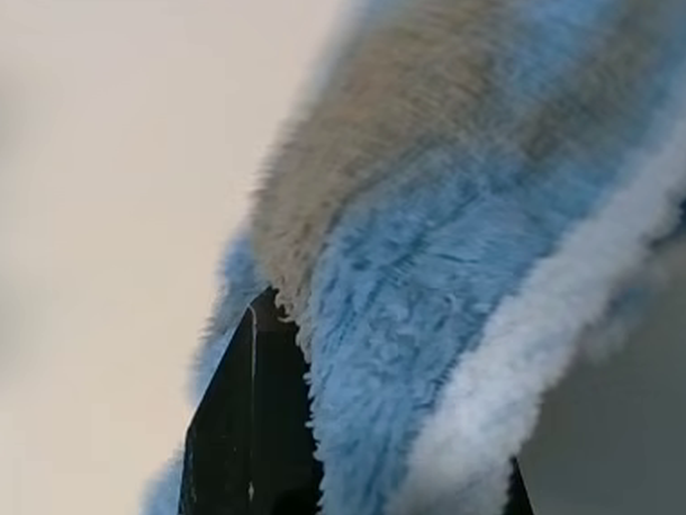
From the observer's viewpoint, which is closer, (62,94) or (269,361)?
(269,361)

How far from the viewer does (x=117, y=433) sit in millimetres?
237

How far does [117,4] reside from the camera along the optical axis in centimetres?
27.6

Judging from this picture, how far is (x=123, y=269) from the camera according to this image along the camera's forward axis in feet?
0.818

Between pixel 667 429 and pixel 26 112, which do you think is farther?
pixel 26 112

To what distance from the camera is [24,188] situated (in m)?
0.273

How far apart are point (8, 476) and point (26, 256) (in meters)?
0.083

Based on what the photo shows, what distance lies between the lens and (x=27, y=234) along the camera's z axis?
268 mm

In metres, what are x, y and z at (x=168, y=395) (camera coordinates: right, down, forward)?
(-0.059, 0.046, 0.233)

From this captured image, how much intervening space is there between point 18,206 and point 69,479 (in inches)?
4.31

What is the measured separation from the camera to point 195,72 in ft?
0.839

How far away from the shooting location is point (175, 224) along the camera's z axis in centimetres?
24.6

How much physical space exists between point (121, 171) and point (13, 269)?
0.060 meters

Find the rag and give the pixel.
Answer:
(501, 225)

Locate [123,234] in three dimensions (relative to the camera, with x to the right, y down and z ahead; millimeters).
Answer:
(-80, -8, 252)

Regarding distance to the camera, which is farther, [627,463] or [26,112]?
[26,112]

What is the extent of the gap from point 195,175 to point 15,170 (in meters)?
0.087

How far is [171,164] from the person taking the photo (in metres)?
0.251
